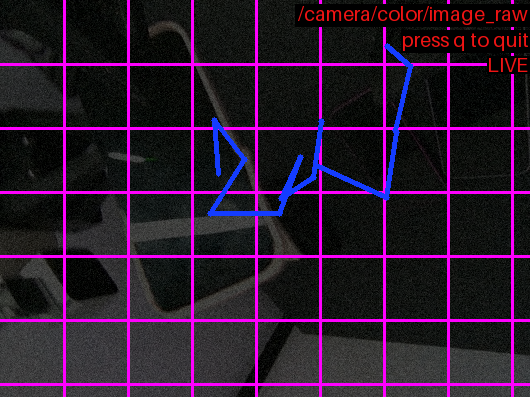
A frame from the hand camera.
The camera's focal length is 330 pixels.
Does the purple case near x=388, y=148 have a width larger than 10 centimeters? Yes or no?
no
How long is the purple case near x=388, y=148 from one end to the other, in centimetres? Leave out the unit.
14.9
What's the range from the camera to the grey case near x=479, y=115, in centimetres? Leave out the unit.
28.8
